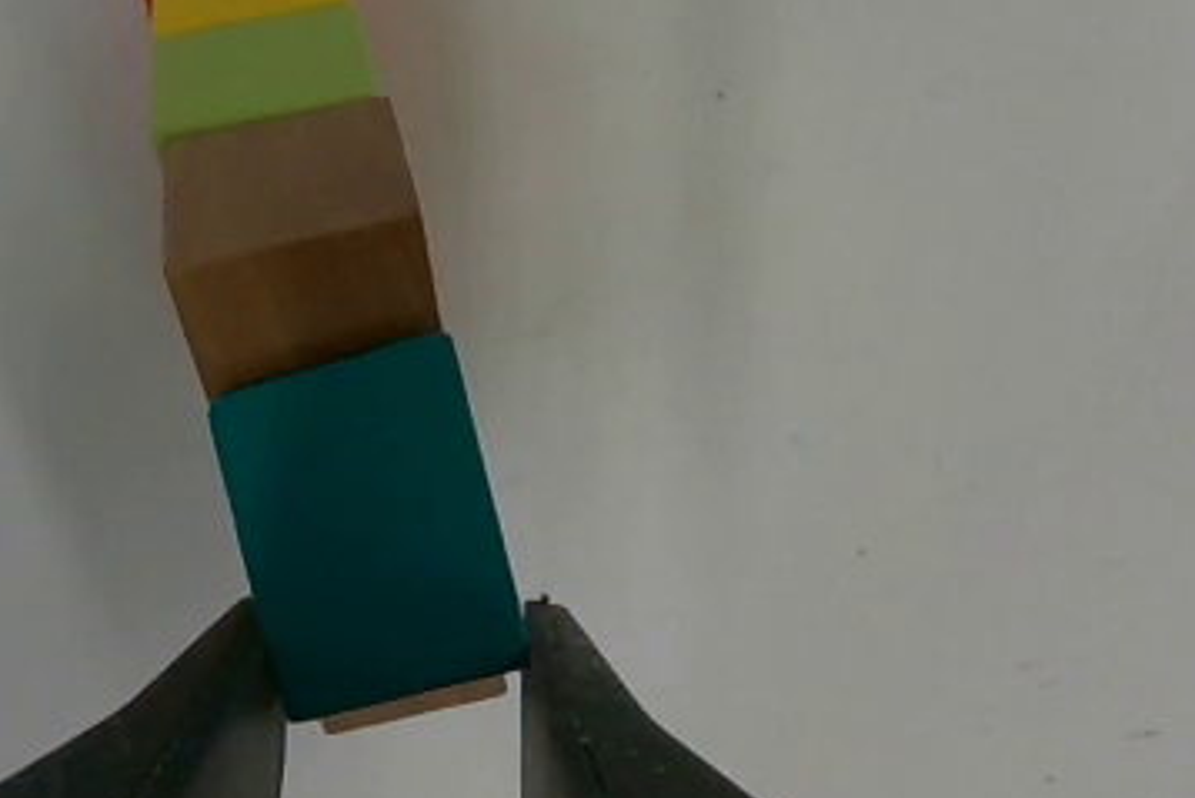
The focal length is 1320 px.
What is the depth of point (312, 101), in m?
0.139
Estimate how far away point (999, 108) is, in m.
0.226
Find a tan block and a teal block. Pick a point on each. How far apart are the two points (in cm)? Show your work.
Tan block: pixel (295, 222), depth ≈ 12.3 cm
Teal block: pixel (352, 462), depth ≈ 13.0 cm
Gap in the image plane ≈ 2.3 cm
Depth gap = 13.0 - 12.3 = 0.7 cm
Total distance = √(gap in the image plane² + depth gap²) = √(2.3² + 0.7²) = 2.4 cm
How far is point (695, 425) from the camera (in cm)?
26.6
